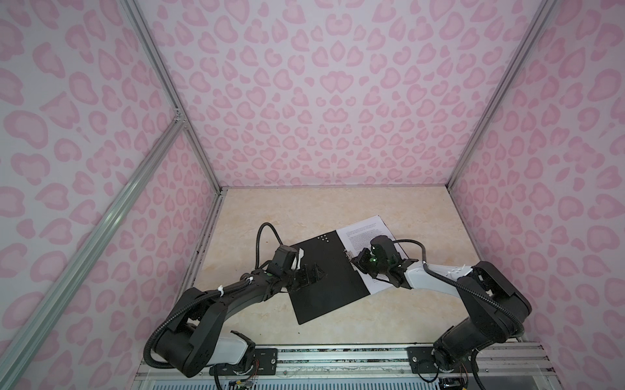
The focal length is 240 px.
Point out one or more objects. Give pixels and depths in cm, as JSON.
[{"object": "diagonal aluminium frame bar", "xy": [80, 254], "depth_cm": 55.1}]
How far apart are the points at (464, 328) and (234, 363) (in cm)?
56.2
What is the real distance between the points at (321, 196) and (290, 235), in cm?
26.1
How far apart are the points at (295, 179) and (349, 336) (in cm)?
75.1
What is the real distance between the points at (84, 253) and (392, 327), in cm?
87.1
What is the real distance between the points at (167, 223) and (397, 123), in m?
0.980
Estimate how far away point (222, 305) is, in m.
0.461
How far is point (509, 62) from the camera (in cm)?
83.4
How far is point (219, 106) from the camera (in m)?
0.949
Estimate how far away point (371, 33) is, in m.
0.783
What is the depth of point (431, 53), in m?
0.825
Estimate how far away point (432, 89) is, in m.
0.907
